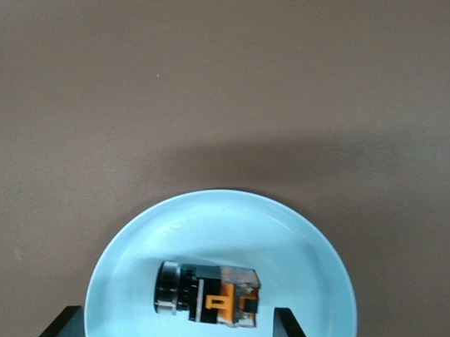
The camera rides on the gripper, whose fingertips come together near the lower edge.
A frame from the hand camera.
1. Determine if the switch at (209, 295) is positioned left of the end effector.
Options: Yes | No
No
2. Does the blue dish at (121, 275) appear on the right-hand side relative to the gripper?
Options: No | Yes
No
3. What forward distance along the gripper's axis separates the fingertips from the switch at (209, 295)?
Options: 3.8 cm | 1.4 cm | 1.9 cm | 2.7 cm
3.8 cm
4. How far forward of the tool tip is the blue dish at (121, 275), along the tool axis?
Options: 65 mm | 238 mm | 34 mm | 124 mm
65 mm
